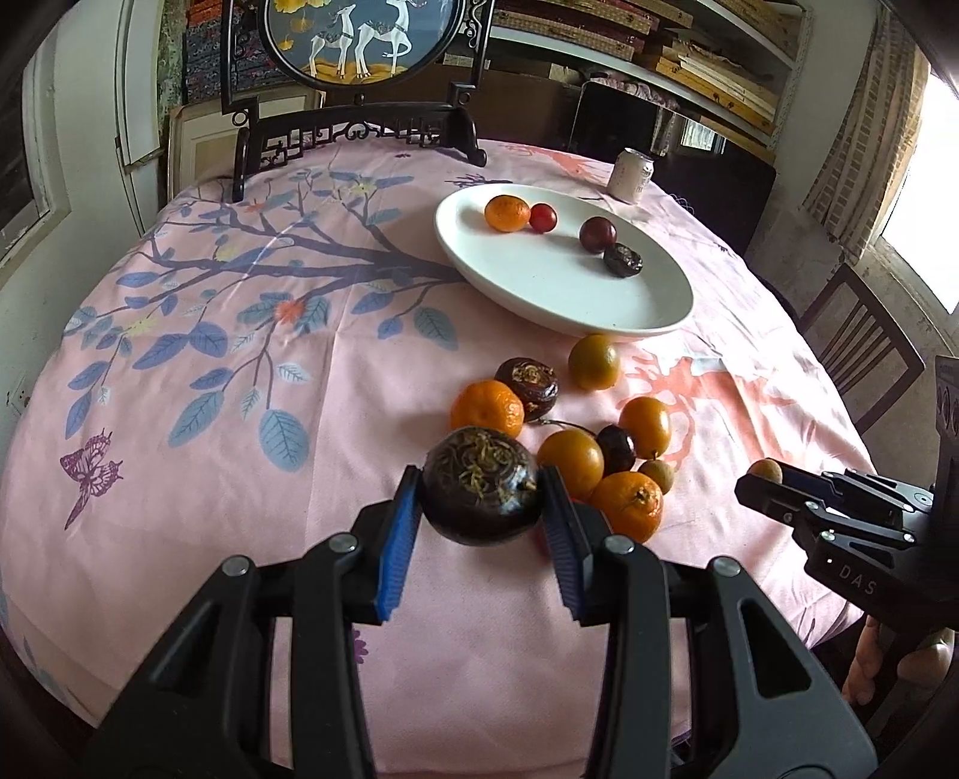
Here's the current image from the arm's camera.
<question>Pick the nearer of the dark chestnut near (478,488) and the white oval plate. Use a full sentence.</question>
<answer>Weighing the dark chestnut near (478,488) against the white oval plate for camera distance, the nearer is the dark chestnut.</answer>
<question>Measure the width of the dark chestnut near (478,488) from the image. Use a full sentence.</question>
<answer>In reality, the dark chestnut near (478,488) is 3.6 centimetres wide.</answer>
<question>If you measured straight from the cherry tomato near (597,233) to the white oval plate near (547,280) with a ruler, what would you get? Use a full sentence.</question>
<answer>The distance of the cherry tomato near (597,233) from the white oval plate near (547,280) is about 9.6 centimetres.</answer>
